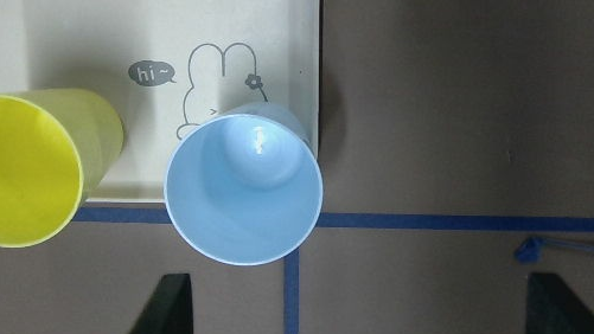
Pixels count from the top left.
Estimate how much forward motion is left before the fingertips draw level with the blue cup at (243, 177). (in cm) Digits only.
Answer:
18.6
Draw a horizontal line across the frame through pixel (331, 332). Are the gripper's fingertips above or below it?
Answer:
above
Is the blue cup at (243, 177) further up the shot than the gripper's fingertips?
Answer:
yes
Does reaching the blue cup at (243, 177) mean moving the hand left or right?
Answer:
left
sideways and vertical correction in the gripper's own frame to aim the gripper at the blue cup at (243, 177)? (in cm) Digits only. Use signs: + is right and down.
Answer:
(-6.3, 2.0)
